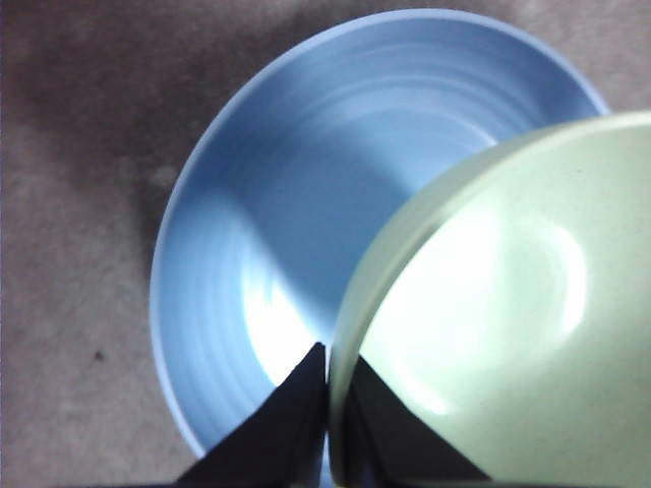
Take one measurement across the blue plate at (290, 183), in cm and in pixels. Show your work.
Actual size ≈ 16.3 cm
Opposite edges: (152, 331), (510, 26)
Size in the image = √((510 - 152)² + (331 - 26)²) = 470 px
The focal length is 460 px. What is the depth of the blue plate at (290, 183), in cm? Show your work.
Depth = focal length · actual size / size in the image = 460 · 16.3 / 470 = 16.0 cm
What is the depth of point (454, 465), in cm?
7.0
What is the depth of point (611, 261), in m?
0.158
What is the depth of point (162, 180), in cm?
16.8
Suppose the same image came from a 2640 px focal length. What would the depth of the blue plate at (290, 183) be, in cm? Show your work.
Depth = focal length · actual size / size in the image = 2640 · 16.3 / 470 = 91.6 cm
